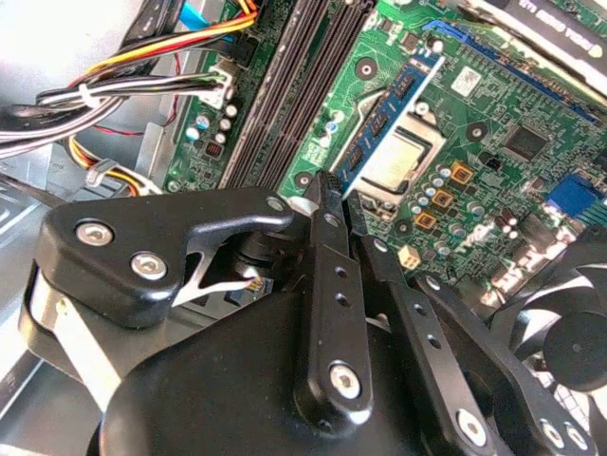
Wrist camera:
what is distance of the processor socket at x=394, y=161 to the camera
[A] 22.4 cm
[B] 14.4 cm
A

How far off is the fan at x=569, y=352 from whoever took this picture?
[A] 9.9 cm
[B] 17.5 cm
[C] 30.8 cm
B

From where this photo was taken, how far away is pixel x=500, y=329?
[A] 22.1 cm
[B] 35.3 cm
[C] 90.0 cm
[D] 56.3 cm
A

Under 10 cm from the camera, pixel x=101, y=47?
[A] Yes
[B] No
B

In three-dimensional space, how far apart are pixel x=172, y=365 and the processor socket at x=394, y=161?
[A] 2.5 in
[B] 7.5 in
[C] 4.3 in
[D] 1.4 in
B

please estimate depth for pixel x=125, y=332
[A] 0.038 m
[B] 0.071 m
B

